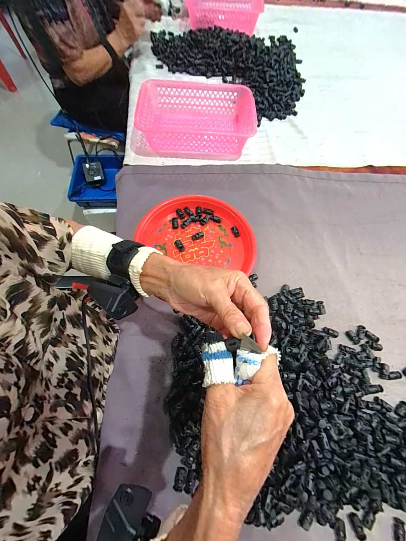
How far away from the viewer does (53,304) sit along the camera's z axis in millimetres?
293

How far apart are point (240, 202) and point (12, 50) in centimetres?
228.0

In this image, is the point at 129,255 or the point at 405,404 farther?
the point at 405,404

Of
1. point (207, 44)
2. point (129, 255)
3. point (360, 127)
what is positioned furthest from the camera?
point (207, 44)

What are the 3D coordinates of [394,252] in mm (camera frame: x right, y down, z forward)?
(461, -42, 512)

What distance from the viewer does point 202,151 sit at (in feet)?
1.961

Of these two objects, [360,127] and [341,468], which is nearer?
[341,468]

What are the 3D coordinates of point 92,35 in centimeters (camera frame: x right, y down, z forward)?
(-37.8, -80.0, 72.2)

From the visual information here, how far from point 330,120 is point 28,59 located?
223.1 centimetres

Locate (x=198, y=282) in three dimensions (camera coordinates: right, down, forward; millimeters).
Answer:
(-5, 12, 206)

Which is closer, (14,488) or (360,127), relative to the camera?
(14,488)

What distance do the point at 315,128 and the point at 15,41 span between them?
7.187 ft

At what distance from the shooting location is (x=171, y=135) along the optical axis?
542 millimetres

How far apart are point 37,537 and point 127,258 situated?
0.952 ft

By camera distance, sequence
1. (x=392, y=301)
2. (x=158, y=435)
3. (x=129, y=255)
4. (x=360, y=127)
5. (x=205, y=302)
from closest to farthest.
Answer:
(x=205, y=302), (x=129, y=255), (x=158, y=435), (x=392, y=301), (x=360, y=127)

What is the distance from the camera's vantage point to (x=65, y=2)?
620 millimetres

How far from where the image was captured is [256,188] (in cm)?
56.4

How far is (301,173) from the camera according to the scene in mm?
591

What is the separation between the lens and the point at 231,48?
76.5 cm

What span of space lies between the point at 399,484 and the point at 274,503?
0.204m

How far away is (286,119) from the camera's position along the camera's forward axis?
27.12 inches

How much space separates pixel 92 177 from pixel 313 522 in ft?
3.741

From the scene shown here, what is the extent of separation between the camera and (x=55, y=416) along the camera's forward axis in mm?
282
